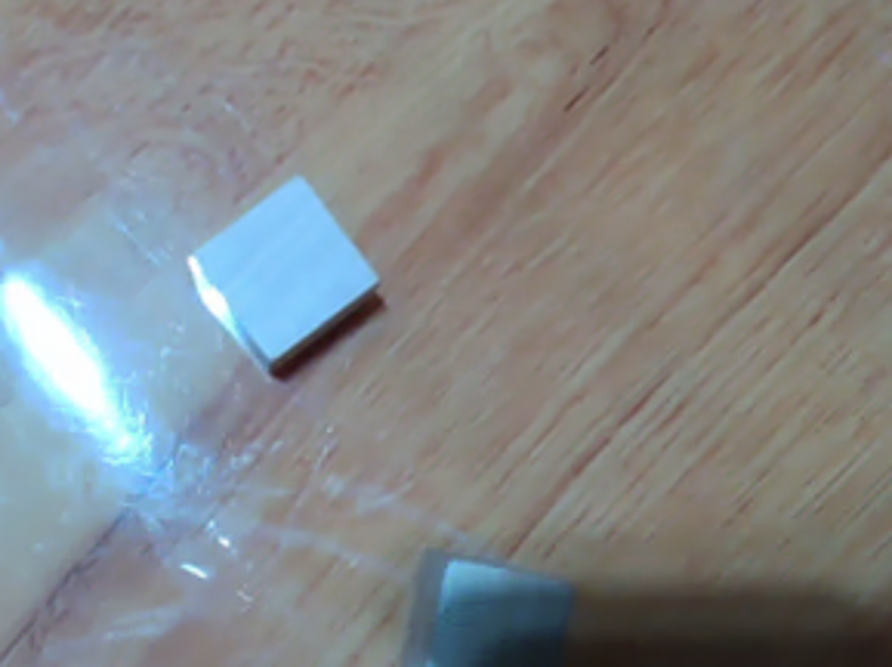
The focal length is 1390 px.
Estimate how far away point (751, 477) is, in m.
0.330
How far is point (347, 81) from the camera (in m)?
0.329
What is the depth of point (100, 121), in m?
0.329
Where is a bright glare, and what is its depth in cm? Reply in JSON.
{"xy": [60, 359], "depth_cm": 32.9}
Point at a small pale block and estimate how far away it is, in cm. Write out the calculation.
Position in the image: (288, 279)
Endpoints: (222, 321), (342, 228)
Size in the image = √((342 − 222)² + (321 − 228)²) = 152 px
Physical size ≈ 3.2 cm
Distance from the camera = focal length × physical size / size in the image = 1390 × 3.2 / 152 = 29.3 cm
